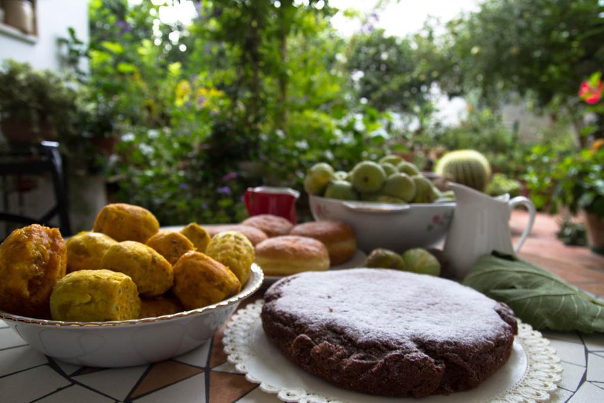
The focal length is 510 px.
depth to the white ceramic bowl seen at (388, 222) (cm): 81
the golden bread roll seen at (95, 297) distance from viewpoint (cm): 44
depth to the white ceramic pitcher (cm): 76
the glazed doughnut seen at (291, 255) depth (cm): 68
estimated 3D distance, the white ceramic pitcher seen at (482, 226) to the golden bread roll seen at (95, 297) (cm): 55
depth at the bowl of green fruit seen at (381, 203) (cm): 80
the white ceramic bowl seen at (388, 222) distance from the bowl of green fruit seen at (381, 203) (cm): 3
